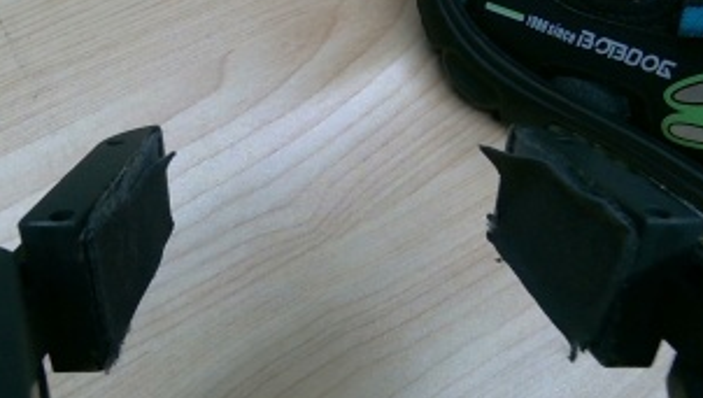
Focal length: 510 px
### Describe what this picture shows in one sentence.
Two black gripper fingers are held open over a pale wood-grain surface, with part of a black sandal or shoe with green trim in the upper right corner.

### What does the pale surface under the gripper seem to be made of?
It seems to be wood or a wood-look laminate.

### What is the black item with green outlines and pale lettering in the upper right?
It looks like part of a sandal or shoe.

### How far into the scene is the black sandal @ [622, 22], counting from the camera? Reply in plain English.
Close to 14.7 cm.

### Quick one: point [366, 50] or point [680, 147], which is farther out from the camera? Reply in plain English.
I'd go with point [366, 50].

